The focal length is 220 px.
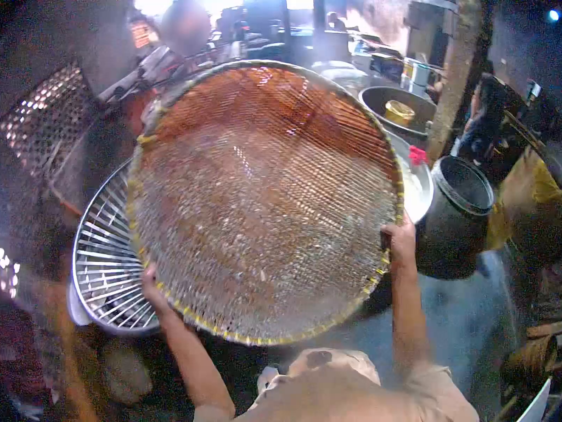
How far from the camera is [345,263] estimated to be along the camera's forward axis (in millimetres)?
438

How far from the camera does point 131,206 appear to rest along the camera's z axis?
1.091 ft

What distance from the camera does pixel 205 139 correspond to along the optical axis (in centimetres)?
43.1

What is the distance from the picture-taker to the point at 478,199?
2.706 ft

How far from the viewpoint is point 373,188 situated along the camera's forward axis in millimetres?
445

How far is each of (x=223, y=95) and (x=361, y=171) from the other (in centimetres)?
34.7

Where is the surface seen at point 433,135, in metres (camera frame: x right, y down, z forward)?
(0.905, -0.457, 0.997)

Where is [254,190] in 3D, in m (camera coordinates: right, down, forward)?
(-0.059, -0.045, 0.473)

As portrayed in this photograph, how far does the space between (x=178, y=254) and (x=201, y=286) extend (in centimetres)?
7.8

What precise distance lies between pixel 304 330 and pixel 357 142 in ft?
1.351

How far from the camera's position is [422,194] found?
936mm

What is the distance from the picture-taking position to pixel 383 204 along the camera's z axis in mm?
431

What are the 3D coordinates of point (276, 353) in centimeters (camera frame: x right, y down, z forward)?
(-1.9, 50.8, 65.4)

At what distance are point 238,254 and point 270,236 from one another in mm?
79

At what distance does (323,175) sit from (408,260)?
25.8cm

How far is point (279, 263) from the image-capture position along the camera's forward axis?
451mm

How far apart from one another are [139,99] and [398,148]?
2.059 metres

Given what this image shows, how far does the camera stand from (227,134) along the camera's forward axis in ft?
1.461
